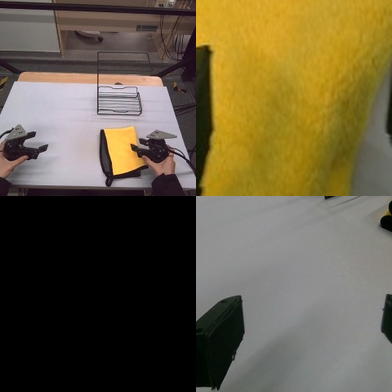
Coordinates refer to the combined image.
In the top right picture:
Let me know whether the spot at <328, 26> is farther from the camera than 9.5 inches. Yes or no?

no

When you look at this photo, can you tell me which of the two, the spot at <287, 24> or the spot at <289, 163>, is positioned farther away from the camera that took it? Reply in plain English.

The spot at <287, 24>, it's more distant.

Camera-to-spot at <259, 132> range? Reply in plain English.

About 4.6 inches.

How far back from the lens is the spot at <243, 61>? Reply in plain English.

Approximately 5.3 inches.

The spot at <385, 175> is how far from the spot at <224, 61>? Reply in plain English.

They're about 2.4 inches apart.

